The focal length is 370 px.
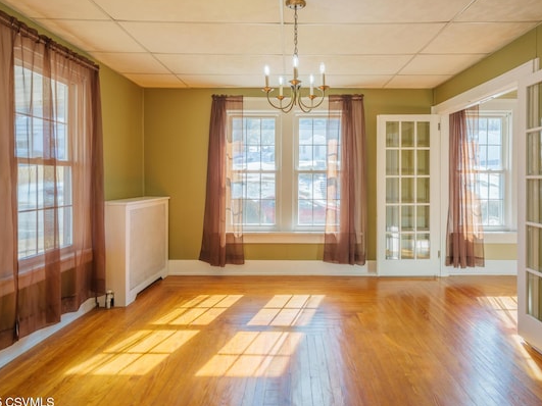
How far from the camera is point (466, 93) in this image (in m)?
4.04

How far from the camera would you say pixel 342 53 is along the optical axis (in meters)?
3.66

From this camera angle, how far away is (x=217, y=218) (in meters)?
5.03

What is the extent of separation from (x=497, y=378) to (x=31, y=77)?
3.98 m

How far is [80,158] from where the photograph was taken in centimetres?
360

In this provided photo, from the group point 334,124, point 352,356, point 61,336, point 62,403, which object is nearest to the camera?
point 62,403

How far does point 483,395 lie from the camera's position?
2.22 metres

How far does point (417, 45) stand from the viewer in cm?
341

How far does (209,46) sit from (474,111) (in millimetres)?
3783

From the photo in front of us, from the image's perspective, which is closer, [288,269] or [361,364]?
[361,364]

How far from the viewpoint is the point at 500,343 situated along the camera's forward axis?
2951mm

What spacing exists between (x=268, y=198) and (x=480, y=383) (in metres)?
3.41

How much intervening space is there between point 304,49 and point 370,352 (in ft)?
9.04

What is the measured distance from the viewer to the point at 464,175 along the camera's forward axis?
5.01 m

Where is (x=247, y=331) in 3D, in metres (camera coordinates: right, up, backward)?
(-0.20, -1.13, -3.27)

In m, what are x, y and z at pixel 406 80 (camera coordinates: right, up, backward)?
(1.72, 1.55, -4.60)

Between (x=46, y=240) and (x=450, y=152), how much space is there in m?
4.83

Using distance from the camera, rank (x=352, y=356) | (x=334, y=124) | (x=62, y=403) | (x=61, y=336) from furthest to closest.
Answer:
(x=334, y=124) → (x=61, y=336) → (x=352, y=356) → (x=62, y=403)

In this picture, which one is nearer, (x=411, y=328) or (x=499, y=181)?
(x=411, y=328)

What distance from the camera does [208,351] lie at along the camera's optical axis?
114 inches

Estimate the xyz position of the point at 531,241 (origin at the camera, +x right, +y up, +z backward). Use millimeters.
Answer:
(2072, -305, -2841)

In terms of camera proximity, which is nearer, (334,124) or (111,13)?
(111,13)

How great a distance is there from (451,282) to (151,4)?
14.9 feet
